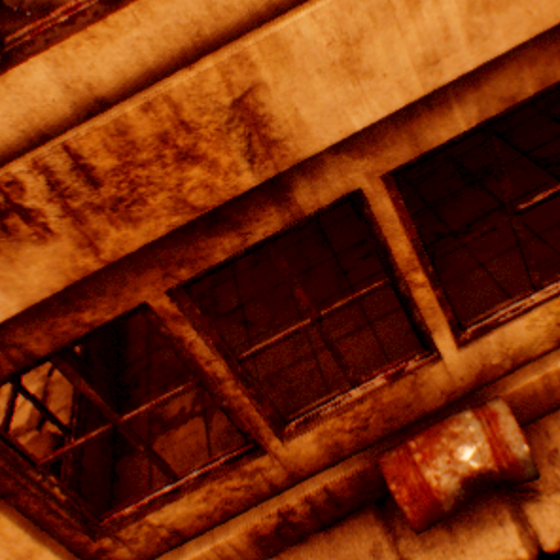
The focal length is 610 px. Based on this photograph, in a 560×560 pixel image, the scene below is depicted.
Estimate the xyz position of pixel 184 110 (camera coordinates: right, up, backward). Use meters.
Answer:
(-0.45, 0.82, -2.79)

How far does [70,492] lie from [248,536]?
4.29 ft

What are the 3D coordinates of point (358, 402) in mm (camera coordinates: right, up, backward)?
(554, -812, -4381)

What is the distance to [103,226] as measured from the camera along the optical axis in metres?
3.06

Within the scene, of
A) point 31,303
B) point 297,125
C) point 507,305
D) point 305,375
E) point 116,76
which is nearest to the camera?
point 116,76

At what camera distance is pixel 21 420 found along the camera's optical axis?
288 inches

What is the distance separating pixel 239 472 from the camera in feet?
14.8

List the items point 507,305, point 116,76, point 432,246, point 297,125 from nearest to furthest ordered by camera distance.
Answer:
point 116,76 → point 297,125 → point 507,305 → point 432,246

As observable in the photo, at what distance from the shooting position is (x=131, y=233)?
10.2 feet

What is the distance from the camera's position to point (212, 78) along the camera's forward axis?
2.73 meters

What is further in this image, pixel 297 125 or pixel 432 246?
pixel 432 246

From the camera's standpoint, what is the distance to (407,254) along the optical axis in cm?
371

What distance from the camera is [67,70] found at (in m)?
2.70

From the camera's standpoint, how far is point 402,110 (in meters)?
3.14

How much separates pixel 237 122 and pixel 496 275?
318cm

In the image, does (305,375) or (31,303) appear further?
(305,375)

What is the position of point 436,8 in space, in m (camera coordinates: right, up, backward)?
(0.75, 1.31, -2.73)

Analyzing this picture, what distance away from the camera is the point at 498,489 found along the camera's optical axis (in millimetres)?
4359

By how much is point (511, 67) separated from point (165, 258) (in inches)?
85.2

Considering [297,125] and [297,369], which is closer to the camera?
[297,125]

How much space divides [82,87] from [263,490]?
3186mm

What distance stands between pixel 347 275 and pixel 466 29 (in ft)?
11.3

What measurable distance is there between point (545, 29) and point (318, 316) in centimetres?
214
